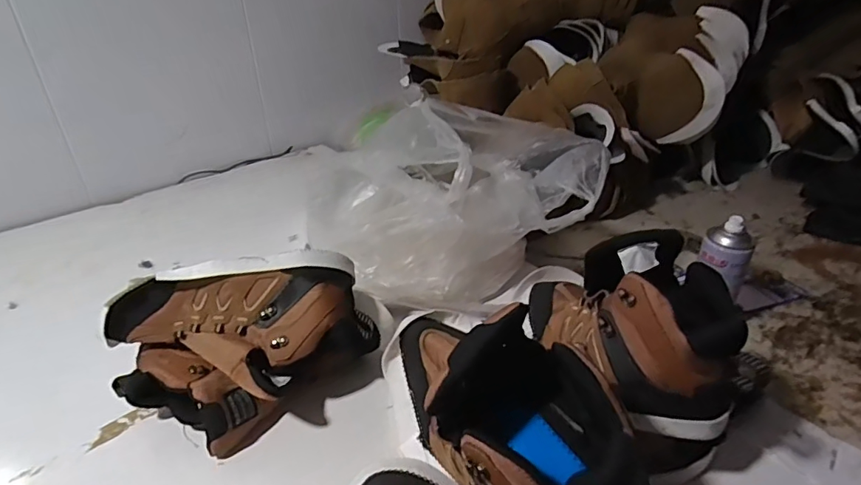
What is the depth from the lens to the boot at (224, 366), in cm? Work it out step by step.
Opposite edges: (102, 333), (379, 333)
Actual size parallel to the image plane ~ 30.5 cm
Size in the image = 379 - 102 = 277 px
Focal length ~ 510 px
Distance from the camera = focal length * actual size / size in the image = 510 * 30.5 / 277 = 56.2 cm
